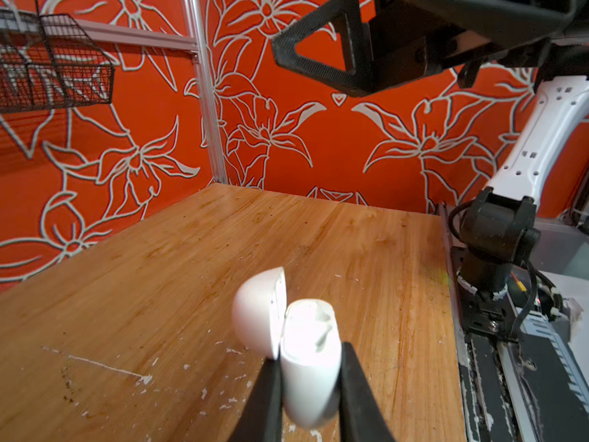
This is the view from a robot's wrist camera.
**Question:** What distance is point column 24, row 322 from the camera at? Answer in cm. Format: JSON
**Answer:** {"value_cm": 40.4}

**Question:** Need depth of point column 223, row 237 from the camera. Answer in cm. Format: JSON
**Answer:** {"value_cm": 58.1}

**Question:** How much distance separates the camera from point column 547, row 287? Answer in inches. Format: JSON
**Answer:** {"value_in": 15.3}

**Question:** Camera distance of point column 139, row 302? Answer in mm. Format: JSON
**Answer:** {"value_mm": 425}

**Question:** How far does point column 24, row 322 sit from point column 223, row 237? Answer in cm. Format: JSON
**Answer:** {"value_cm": 31.9}

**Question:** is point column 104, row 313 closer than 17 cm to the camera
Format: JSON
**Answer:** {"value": false}

